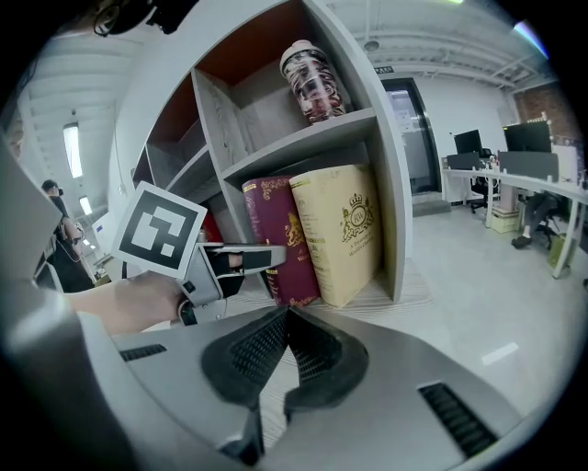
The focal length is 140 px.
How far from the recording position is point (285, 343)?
0.092 meters

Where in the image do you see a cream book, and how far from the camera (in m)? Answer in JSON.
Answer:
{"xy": [344, 230], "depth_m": 0.199}

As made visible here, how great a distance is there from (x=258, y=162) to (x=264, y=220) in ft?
0.302

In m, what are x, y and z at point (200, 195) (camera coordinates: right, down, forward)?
(-0.311, -0.142, 0.412)

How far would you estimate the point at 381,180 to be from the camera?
0.179 m

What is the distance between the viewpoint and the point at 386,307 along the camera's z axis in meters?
0.186

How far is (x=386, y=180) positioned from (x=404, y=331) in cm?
20.8

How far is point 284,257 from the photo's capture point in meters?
0.198

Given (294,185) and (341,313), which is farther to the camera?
(341,313)

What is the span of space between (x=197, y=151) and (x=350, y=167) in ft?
1.549

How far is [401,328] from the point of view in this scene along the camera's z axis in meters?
0.144

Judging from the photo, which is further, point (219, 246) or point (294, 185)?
point (294, 185)

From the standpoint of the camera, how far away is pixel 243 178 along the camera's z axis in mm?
254

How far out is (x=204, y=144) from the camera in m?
0.342

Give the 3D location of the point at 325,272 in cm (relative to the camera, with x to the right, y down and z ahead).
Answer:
(5.1, 5.4, 20.4)

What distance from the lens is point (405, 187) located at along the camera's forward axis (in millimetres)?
240

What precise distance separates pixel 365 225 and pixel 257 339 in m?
0.226

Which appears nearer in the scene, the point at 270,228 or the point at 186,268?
the point at 186,268
